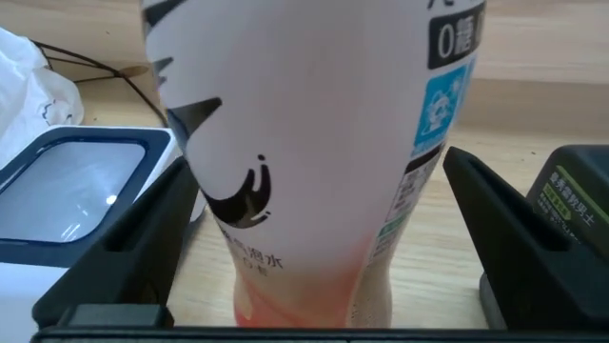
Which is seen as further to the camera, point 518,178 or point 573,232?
point 518,178

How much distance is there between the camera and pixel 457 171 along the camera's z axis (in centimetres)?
11.2

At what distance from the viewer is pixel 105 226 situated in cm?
14.1

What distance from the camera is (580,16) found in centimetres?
33.7

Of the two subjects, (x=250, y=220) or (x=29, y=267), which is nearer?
(x=250, y=220)

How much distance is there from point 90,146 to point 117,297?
15.5 centimetres

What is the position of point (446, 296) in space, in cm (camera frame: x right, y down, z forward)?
(8.1, 7.2, 17.6)

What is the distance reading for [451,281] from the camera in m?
0.183

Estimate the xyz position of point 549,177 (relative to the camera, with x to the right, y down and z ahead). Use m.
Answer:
(0.094, 0.003, 0.119)

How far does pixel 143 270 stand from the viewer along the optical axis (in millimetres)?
73

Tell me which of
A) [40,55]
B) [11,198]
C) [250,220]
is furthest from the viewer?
[40,55]

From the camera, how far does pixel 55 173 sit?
0.168 metres

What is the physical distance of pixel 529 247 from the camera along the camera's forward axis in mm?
77

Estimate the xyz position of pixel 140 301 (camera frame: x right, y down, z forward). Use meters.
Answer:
(-0.038, 0.030, 0.071)

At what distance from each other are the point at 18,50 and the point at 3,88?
0.045 meters

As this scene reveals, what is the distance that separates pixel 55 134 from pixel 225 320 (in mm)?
155

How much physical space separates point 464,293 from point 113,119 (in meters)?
0.377

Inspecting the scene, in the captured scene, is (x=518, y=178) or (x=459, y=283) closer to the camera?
(x=459, y=283)

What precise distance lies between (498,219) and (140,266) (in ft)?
0.314

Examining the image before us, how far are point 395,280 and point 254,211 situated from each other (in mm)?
151

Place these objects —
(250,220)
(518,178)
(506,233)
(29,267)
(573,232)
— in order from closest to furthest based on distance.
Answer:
(250,220)
(506,233)
(573,232)
(29,267)
(518,178)

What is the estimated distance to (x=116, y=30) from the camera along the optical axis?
1.485ft

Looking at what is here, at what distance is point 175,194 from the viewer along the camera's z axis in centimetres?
9.3
